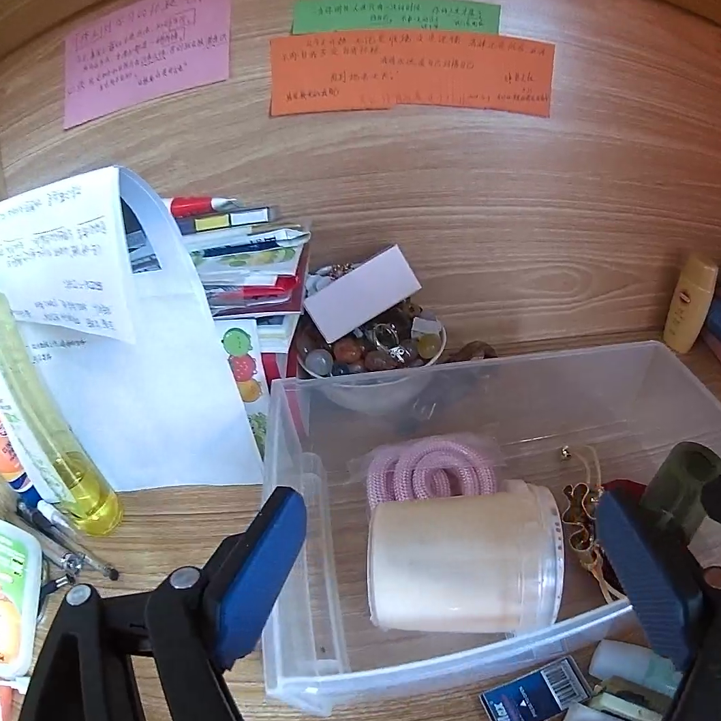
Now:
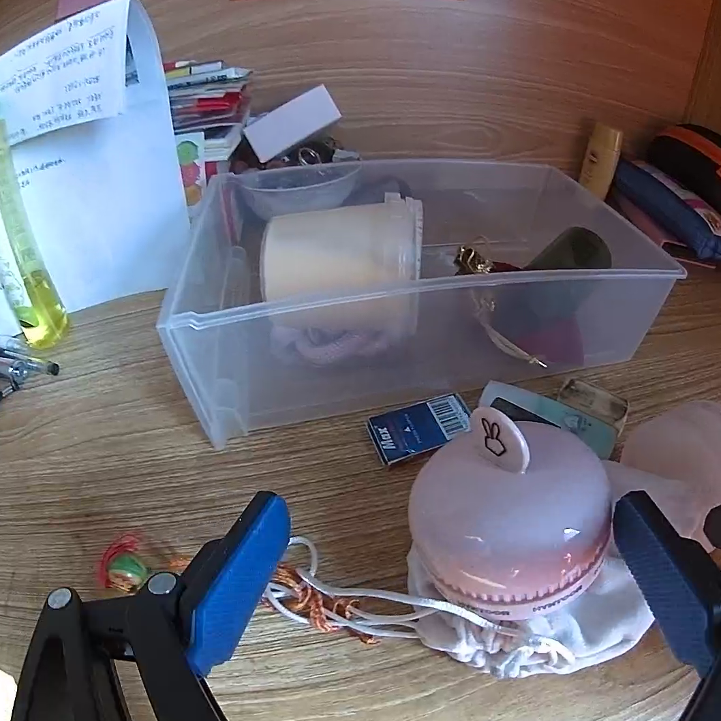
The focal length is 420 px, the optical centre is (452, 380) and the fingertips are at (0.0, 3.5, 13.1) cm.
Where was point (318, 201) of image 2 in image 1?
[401, 394]
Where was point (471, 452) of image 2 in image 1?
out of view
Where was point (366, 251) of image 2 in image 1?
[497, 574]
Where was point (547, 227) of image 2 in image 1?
[650, 411]
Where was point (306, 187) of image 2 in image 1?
[385, 383]
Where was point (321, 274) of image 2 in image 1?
[446, 606]
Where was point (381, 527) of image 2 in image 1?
out of view
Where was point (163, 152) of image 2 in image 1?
[206, 351]
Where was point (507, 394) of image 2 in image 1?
[619, 663]
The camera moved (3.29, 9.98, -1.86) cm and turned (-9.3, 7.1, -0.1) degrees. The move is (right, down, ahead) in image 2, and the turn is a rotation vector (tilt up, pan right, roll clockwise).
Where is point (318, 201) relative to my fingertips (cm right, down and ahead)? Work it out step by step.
In image 1: (401, 394)
Lens distortion: too large to triangulate
Estimated depth ≈ 26.1 cm
Right of the camera ≈ -9.3 cm
Down from the camera ≈ -12.4 cm
From the fingertips = (right, down, depth) − fingertips = (-9.3, -12.4, 26.1) − (0.0, 3.5, 13.1) = (-9.3, -15.9, 13.0) cm
Between the fingers? no
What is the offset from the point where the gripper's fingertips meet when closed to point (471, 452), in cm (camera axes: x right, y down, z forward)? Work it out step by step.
In image 1: out of view, so can't triangulate
Estimated depth ≈ 11.7 cm
Right of the camera = (x − centre x) × depth / focal length = (471 − 452) × 11.7 / 420 = 0.5 cm
Down from the camera = (y − centre y) × depth / focal length = (452 − 380) × 11.7 / 420 = 2.0 cm
From the fingertips = (right, down, depth) − fingertips = (0.5, 2.0, 11.7) − (0.0, 3.5, 13.1) = (0.5, -1.5, -1.4) cm
Between the fingers? maybe
